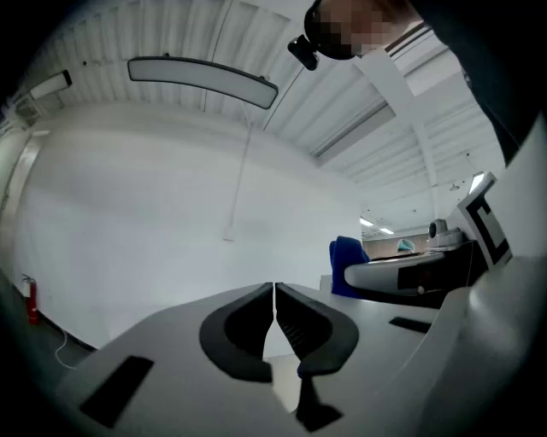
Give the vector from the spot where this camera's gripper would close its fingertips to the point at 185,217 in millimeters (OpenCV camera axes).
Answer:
(-663, -76, 743)

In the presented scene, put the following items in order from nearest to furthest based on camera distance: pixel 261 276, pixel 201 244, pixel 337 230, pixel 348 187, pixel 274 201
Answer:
pixel 201 244 < pixel 261 276 < pixel 274 201 < pixel 337 230 < pixel 348 187

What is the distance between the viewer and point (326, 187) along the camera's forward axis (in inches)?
63.55

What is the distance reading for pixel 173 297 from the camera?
27.28 inches

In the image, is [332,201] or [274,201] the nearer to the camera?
[274,201]

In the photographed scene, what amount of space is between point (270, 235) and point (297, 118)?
1.275 meters

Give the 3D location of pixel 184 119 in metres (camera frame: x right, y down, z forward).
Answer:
(-0.902, -1.024, 0.940)

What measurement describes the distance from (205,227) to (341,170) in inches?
75.22

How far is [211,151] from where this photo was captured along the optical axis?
1.026 m

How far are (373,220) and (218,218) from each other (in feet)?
13.680

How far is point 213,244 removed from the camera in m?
0.910

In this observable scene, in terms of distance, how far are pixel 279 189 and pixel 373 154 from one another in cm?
130.5

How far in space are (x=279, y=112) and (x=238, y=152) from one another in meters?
0.622

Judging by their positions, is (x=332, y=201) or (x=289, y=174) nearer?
(x=289, y=174)

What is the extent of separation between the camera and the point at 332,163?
1560 mm

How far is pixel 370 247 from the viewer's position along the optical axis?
15.577ft

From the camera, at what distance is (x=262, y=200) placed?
1167 millimetres

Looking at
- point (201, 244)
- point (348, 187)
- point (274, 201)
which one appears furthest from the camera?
point (348, 187)

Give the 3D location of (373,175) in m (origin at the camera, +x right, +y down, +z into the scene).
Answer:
(1.572, -0.708, 1.666)

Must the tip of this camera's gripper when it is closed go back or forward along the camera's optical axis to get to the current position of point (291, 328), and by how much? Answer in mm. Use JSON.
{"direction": "back", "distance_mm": 29}

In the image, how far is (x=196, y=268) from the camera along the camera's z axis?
819mm

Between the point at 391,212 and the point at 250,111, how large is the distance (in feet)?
12.635

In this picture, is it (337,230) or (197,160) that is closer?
(197,160)

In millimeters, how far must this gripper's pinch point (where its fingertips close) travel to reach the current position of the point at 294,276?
1168

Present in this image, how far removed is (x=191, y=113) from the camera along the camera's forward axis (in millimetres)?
986

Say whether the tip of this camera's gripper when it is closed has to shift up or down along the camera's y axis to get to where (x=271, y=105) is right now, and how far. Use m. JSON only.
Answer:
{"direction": "up", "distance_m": 0.904}

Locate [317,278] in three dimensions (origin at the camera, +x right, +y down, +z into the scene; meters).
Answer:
(0.468, 0.627, 1.271)
